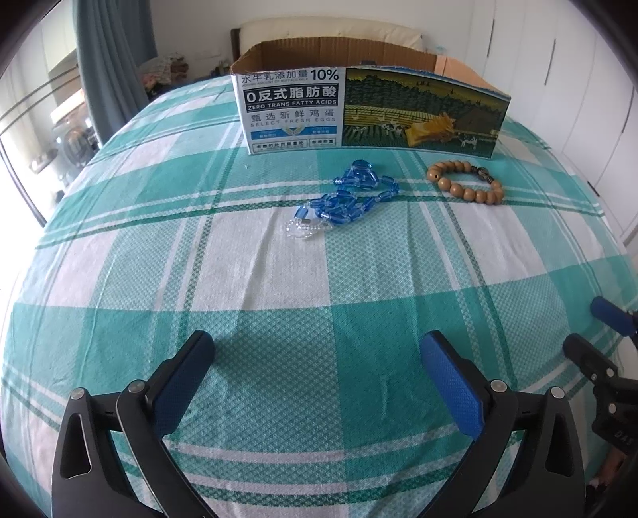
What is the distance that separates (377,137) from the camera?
0.203 metres

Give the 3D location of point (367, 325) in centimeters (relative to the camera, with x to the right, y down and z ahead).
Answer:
(2.5, 3.0, 11.7)

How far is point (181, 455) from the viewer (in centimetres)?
7.6

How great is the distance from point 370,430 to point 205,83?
0.708 meters

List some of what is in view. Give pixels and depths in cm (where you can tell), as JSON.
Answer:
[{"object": "open printed cardboard box", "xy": [371, 112], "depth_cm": 18.1}, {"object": "brown wooden-bead bracelet", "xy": [465, 181]}, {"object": "blue glass-bead necklace", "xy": [347, 195]}]

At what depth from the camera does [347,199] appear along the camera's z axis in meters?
0.161

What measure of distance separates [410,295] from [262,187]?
5.09 inches

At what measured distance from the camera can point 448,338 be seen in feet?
0.363

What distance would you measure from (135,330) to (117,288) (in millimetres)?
41

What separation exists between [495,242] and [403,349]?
0.114 metres

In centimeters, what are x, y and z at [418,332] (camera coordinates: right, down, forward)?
(5.1, 3.4, 11.4)

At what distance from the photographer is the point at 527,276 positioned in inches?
5.12

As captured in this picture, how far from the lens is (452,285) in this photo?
0.422ft

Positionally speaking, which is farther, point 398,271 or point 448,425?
point 398,271

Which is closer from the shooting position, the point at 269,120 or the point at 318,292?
the point at 318,292

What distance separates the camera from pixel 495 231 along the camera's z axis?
0.154 metres

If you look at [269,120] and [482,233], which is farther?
[269,120]

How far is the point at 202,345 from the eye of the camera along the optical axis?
0.097 m
